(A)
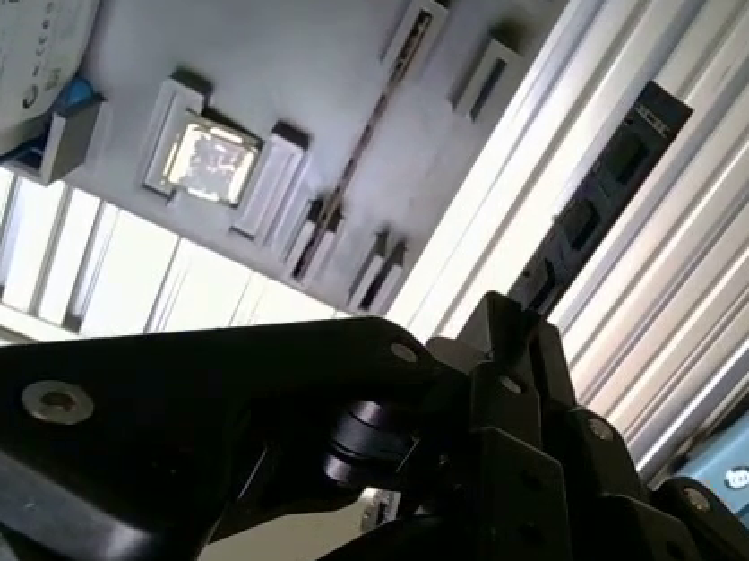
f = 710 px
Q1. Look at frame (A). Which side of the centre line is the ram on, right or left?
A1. right

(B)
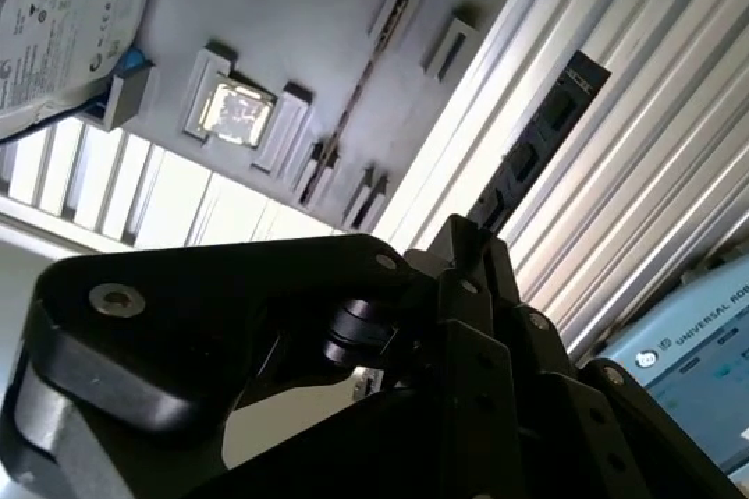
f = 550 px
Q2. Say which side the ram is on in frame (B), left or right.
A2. right

